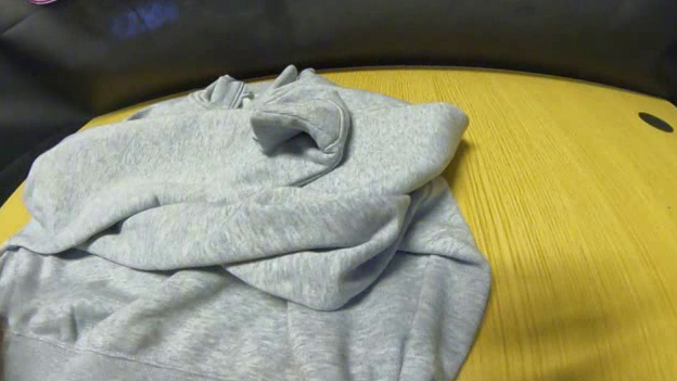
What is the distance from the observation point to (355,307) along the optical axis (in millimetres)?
164

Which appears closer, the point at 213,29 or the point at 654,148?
the point at 654,148

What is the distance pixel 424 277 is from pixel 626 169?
0.256 meters

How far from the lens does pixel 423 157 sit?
21.8 cm

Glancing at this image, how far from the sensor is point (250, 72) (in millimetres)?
540

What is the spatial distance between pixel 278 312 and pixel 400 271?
7.0 cm

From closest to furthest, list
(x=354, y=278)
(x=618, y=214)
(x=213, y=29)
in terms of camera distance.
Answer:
(x=354, y=278), (x=618, y=214), (x=213, y=29)

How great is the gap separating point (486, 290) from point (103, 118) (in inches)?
28.41

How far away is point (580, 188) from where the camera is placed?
0.768ft

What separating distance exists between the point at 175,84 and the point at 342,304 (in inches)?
22.48

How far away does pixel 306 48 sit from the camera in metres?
0.504

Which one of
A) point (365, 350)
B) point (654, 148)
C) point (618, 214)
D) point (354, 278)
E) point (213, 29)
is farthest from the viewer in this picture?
point (213, 29)

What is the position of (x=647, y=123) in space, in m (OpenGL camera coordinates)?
(0.418, 0.140, -0.336)

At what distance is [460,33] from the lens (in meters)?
0.451

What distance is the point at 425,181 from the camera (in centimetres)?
21.4

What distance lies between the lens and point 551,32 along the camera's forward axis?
1.344 ft

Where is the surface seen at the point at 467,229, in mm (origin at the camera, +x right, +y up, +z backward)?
(79, -25, -202)

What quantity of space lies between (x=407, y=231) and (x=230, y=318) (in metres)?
0.114

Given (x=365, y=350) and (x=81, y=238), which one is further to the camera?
(x=81, y=238)

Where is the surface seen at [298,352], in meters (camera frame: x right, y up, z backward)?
(-0.019, -0.081, -0.139)

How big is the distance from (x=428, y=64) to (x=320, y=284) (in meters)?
0.462

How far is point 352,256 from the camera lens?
0.539 ft

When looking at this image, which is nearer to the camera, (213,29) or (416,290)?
(416,290)
